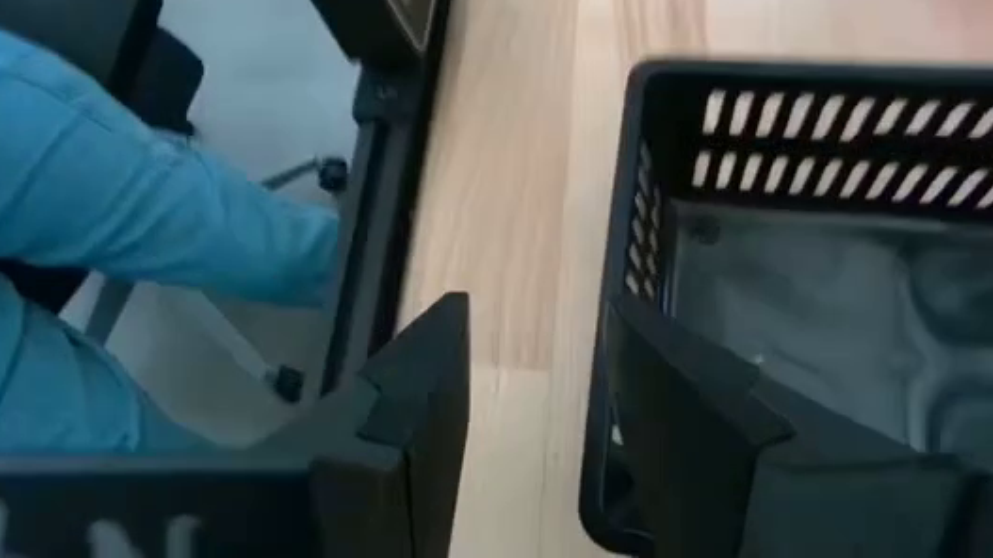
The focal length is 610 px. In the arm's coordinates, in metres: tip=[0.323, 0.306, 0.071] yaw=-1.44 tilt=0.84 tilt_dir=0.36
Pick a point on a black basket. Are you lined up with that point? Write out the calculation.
Black basket: at (937, 144)
Spot straight below the gripper: (588, 396)
Gap right in the picture ≈ 0.097 m
Gap up in the picture ≈ 0.055 m
Picture right, in the arm's axes = (cos(yaw), sin(yaw)) = (cos(-1.44), sin(-1.44)) = (0.130, -0.991)
Picture up, in the arm's axes = (-sin(yaw), cos(yaw)) = (0.991, 0.130)
Move = gap right * picture right + gap up * picture up = 0.097 * (0.130, -0.991) + 0.055 * (0.991, 0.130) = (0.067, -0.089) m
Target = tip + move = (0.323, 0.306) + (0.067, -0.089) = (0.390, 0.217) m
Length of the move = sqrt(0.067^2 + (-0.089)^2) = 0.111 m
Lined up (within 0.02 m)? 0.111 >= 0.02, so no
